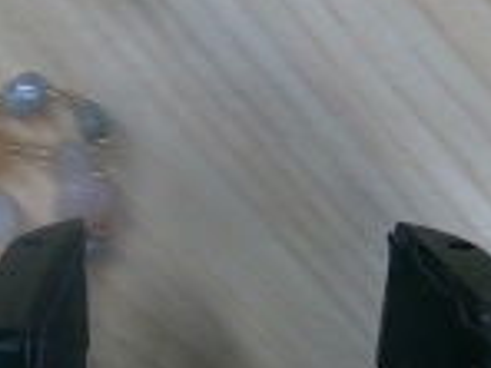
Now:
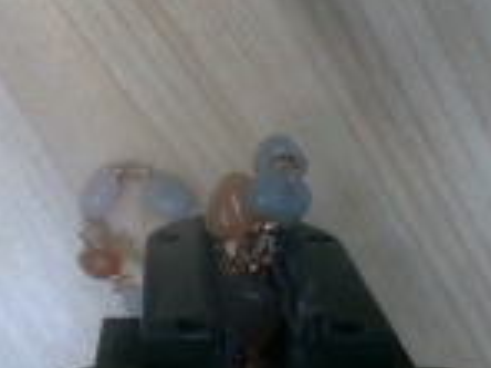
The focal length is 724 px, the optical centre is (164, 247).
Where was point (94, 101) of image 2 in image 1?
out of view
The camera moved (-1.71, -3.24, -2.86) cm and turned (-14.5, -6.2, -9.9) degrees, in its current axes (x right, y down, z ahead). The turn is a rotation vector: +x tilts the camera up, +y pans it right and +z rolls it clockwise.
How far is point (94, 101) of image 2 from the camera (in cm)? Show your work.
Same point in image 1: out of view, so can't triangulate
Estimated depth ≈ 15.5 cm
